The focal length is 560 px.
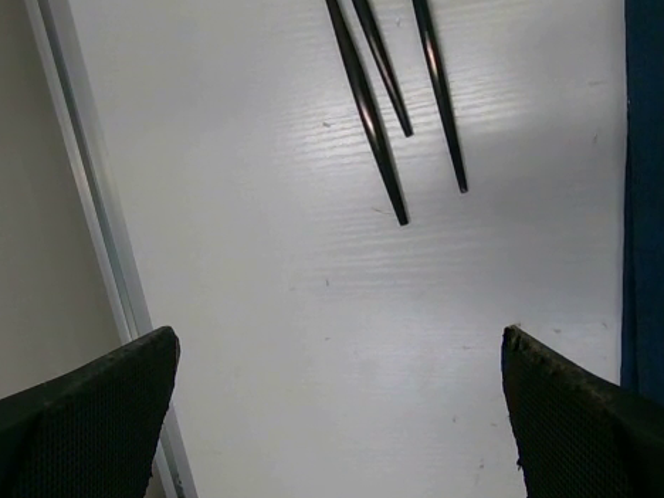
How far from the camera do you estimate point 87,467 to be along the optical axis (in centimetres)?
10.3

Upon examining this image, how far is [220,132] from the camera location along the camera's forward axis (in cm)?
33.8

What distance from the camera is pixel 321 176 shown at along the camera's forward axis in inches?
12.73

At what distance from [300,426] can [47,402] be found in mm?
296

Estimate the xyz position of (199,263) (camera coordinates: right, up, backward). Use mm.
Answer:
(-86, -10, -366)

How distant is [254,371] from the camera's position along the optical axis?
0.375 meters

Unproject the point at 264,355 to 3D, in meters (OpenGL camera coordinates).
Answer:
(-0.044, -0.071, -0.369)

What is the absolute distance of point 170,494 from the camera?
0.450 meters

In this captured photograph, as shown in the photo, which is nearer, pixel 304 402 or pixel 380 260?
pixel 380 260

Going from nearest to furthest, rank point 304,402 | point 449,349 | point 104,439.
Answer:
point 104,439 < point 449,349 < point 304,402

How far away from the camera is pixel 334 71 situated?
30.6cm

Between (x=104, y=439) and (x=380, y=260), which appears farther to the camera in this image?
(x=380, y=260)

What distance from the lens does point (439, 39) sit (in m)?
0.284

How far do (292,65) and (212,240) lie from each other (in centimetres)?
11.9

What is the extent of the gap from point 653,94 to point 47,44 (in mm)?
354

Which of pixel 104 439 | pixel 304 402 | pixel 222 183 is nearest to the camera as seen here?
pixel 104 439

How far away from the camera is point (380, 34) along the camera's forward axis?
0.961 feet

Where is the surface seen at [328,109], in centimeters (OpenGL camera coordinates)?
(-0.2, 7.7, -31.2)

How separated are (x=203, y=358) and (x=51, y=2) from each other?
0.245 metres

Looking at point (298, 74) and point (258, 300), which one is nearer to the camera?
point (298, 74)

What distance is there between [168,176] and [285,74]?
10.2 cm

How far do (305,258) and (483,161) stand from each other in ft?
0.391

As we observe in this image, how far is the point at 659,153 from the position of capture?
0.259m
